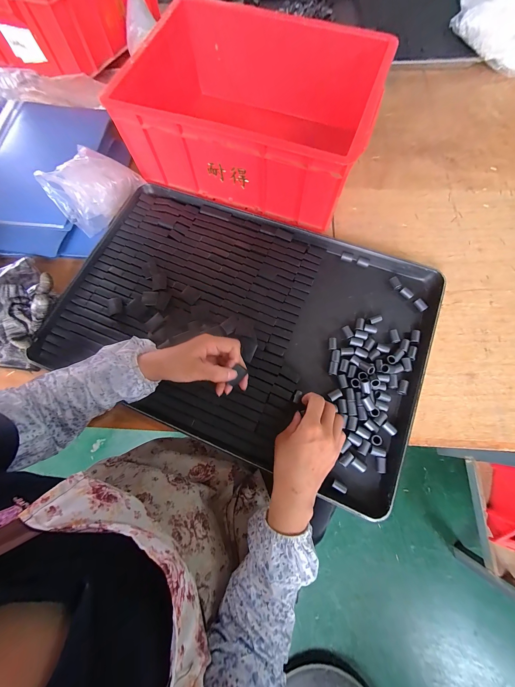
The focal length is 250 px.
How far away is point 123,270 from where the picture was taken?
46.4cm

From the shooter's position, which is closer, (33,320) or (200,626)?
(200,626)

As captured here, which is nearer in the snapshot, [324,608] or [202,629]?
[202,629]

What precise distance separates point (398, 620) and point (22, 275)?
1499 millimetres

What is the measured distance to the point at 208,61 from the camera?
53.9 centimetres

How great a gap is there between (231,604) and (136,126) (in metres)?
0.704

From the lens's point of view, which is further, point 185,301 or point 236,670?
point 185,301

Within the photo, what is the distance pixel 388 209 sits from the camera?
1.660 feet

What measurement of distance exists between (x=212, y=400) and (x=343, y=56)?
656 mm

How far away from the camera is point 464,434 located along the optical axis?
0.374 meters

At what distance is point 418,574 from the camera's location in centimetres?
94.0

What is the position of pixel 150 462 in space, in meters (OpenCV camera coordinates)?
(-0.173, 0.193, 0.414)

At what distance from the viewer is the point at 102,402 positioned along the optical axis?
0.354 meters

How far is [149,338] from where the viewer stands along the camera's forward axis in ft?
1.368

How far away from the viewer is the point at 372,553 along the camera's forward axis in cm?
96.4

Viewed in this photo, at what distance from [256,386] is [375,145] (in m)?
0.586

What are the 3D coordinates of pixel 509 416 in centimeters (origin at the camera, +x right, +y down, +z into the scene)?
(37.4, 10.8, 37.8)

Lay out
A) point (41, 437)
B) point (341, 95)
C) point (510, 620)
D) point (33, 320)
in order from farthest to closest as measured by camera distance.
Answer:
point (510, 620) > point (341, 95) > point (33, 320) > point (41, 437)

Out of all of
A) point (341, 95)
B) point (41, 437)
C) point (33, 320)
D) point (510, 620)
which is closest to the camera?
point (41, 437)

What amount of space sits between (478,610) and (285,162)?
5.048 feet

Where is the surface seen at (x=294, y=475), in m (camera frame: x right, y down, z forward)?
(0.043, 0.152, 0.293)

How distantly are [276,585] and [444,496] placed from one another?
104.6cm

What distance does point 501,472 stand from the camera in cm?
81.5
